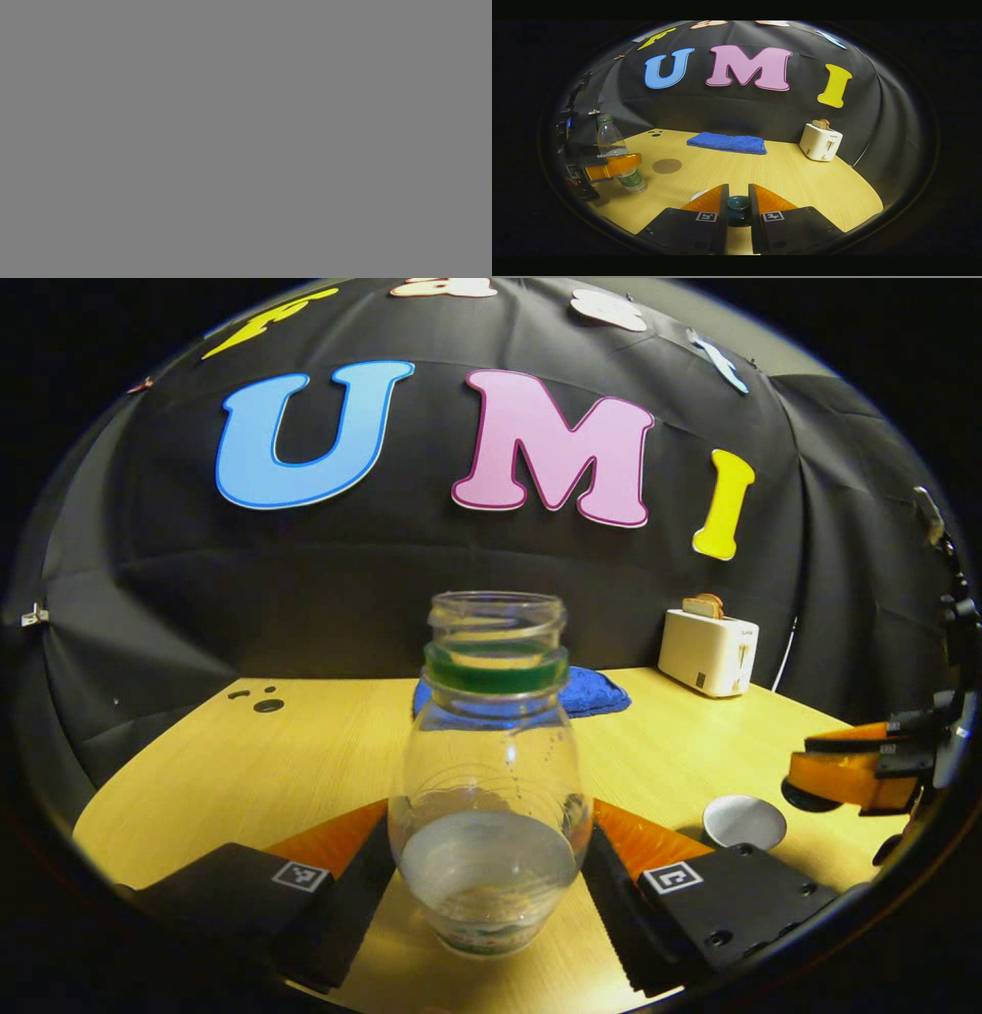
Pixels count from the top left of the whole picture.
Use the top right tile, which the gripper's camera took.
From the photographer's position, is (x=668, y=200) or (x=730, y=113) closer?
(x=668, y=200)

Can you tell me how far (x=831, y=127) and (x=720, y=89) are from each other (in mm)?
633

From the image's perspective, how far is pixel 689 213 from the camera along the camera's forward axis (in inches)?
2.58

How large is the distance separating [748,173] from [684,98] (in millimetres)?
516

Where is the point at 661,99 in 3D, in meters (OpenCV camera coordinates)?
(-0.459, -0.323, 0.521)

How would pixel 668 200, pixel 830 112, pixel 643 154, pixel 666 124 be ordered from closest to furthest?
1. pixel 668 200
2. pixel 643 154
3. pixel 830 112
4. pixel 666 124

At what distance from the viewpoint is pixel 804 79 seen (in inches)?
13.87

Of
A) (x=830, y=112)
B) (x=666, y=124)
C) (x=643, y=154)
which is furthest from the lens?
(x=666, y=124)

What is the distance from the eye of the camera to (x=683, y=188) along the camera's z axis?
0.778ft

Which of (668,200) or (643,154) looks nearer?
(668,200)

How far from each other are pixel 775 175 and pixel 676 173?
0.953 ft

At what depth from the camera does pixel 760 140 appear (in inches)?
21.60

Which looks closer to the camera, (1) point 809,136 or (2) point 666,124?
(1) point 809,136

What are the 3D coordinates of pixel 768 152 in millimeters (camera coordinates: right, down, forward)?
(132, 24, 477)

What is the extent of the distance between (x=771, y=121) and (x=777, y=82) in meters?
0.221

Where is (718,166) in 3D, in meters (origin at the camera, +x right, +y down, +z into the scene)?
(-0.058, 0.066, 0.353)

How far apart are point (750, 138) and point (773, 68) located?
1.312 ft

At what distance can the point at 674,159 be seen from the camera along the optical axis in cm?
35.6

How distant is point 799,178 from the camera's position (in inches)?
11.90

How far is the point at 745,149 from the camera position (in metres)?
0.459

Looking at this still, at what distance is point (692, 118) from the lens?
581mm

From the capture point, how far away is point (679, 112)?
56.6 centimetres

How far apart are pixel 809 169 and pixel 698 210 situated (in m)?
0.401
